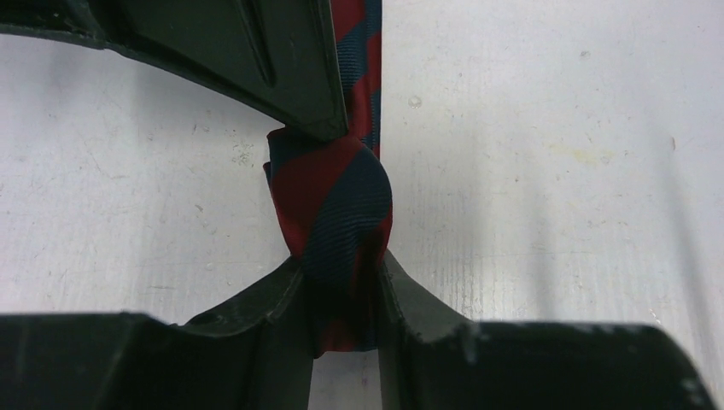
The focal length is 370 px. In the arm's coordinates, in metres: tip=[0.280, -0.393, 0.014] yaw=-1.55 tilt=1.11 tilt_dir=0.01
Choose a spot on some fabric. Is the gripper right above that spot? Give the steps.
Fabric: at (328, 179)
Spot straight below the gripper: (347, 251)
Offset right in the picture: about -0.006 m
Offset up in the picture: about 0.019 m
Picture right, in the arm's axes = (cos(yaw), sin(yaw)) = (cos(-1.55), sin(-1.55)) = (0.021, -1.000)
Picture up, in the arm's axes = (-sin(yaw), cos(yaw)) = (1.000, 0.021)
Move = offset right * picture right + offset up * picture up = -0.006 * (0.021, -1.000) + 0.019 * (1.000, 0.021) = (0.019, 0.006) m
Goal = tip + move = (0.280, -0.393) + (0.019, 0.006) = (0.299, -0.387) m
Distance to move = sqrt(0.019^2 + 0.006^2) = 0.01992 m
Lined up (within 0.02 m)? 0.01992 < 0.02, so yes
